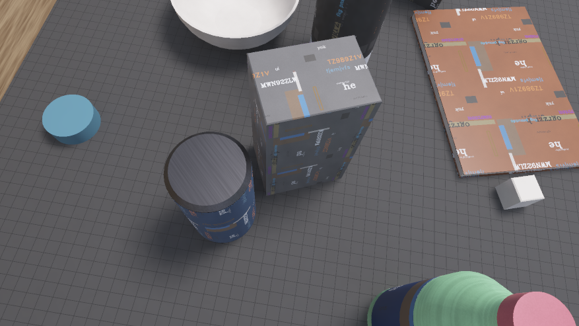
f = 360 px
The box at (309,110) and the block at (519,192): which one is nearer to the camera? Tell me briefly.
The box is nearer the lens.

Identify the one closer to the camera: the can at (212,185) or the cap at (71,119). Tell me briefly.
Should be the can.

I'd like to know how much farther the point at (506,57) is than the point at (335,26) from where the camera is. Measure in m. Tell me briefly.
Approximately 0.101 metres.

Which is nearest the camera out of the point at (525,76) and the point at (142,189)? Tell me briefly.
The point at (142,189) is closest.

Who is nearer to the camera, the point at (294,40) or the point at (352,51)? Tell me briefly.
Looks like the point at (352,51).

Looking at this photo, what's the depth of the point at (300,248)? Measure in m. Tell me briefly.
About 0.375 metres from the camera.

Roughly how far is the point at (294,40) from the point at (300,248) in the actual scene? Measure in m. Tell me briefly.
Approximately 0.271 metres.

